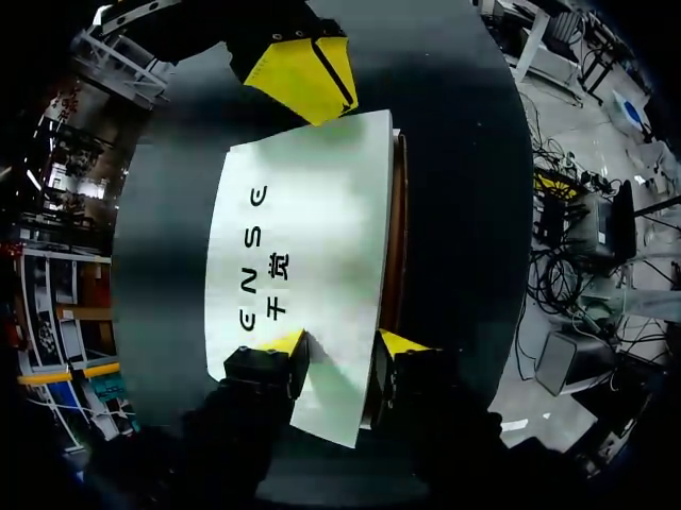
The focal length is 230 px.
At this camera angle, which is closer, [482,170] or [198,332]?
[482,170]

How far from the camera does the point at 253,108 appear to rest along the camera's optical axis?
206mm

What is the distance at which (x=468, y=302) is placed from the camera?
0.469ft

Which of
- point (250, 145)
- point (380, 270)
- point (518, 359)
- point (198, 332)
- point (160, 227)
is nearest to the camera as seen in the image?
point (380, 270)

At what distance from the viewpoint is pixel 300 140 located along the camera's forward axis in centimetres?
12.3

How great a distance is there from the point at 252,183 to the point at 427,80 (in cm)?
18.8

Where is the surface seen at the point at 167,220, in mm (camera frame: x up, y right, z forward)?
(39, -233, 232)

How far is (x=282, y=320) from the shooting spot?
11.3 cm

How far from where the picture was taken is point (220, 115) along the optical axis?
0.222m

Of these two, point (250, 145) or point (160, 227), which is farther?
point (160, 227)

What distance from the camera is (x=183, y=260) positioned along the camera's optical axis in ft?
0.707

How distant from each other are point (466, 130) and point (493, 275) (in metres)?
0.122

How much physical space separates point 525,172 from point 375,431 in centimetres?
25.9

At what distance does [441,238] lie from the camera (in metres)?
0.152

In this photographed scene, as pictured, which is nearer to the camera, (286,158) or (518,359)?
(286,158)

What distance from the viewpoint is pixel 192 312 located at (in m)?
0.207

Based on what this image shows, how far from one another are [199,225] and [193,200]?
0.123 ft

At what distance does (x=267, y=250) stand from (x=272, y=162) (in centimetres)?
5.7

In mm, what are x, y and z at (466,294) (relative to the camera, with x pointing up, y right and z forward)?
(-33, 90, 144)

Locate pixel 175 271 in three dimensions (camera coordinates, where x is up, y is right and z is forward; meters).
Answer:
(-0.026, -0.205, 0.220)

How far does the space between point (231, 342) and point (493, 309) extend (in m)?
0.188

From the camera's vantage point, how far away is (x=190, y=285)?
209 mm

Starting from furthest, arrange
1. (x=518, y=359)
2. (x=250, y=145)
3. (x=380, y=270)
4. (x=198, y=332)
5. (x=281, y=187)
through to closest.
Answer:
(x=518, y=359), (x=198, y=332), (x=250, y=145), (x=281, y=187), (x=380, y=270)
